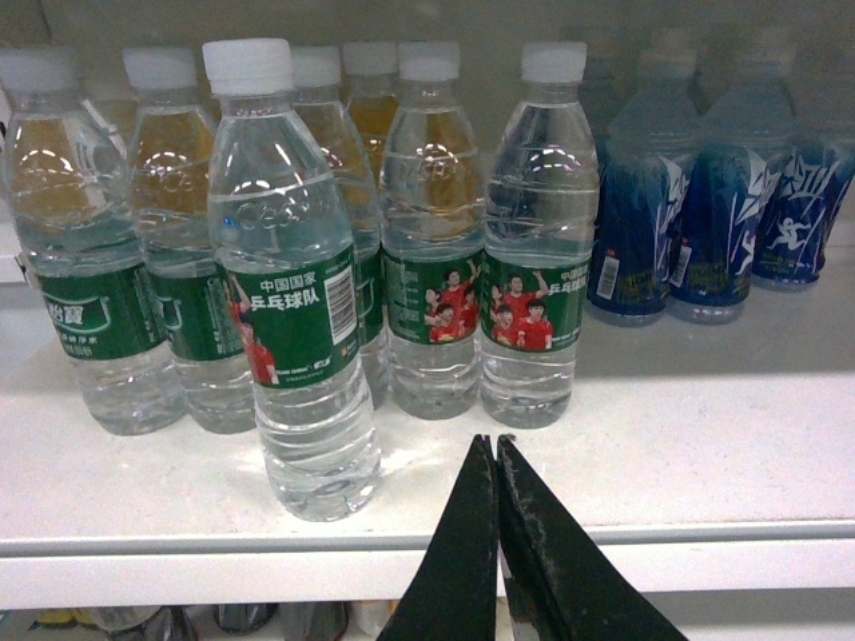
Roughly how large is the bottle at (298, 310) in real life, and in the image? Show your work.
True span: about 22.7 cm
Edges: (237, 40), (345, 516)
Span in the image = sqrt((345 - 237)^2 + (516 - 40)^2) = 488 px
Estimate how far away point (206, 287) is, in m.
0.291
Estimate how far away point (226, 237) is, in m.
0.210
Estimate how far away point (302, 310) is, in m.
0.221
